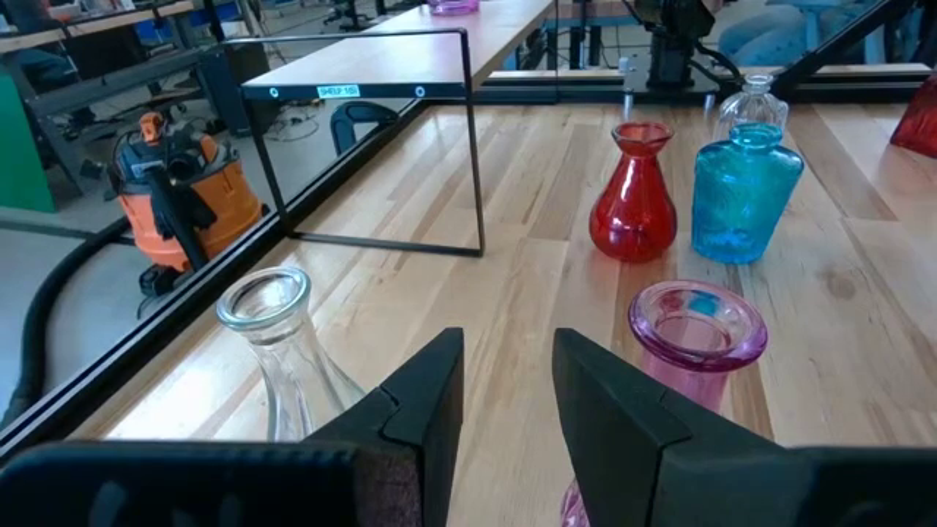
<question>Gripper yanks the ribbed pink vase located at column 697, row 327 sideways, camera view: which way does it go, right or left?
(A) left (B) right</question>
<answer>A</answer>
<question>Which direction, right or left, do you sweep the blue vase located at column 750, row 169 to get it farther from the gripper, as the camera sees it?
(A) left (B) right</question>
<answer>B</answer>
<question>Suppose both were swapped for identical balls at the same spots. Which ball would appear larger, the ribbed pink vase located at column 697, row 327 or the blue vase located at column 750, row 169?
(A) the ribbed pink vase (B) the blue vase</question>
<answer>A</answer>
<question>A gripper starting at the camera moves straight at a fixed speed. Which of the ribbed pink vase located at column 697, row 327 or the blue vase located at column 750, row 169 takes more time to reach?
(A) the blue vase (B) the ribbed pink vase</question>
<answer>A</answer>
